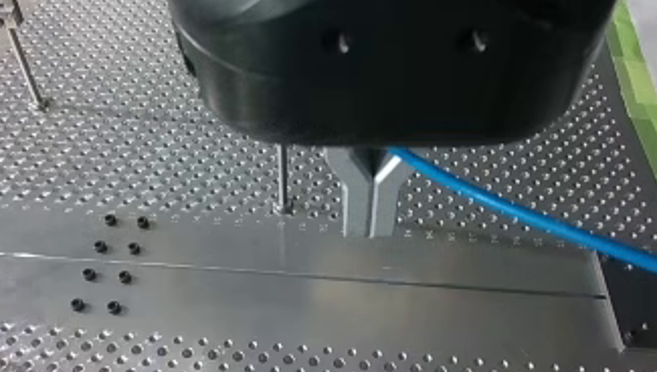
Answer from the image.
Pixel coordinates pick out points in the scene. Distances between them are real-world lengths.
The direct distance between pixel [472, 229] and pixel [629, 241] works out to 14.6 cm.
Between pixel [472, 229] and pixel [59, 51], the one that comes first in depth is pixel [472, 229].
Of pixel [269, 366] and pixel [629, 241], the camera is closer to pixel [269, 366].
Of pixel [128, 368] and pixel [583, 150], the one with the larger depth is pixel [583, 150].
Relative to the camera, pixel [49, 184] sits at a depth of 60.0 cm.
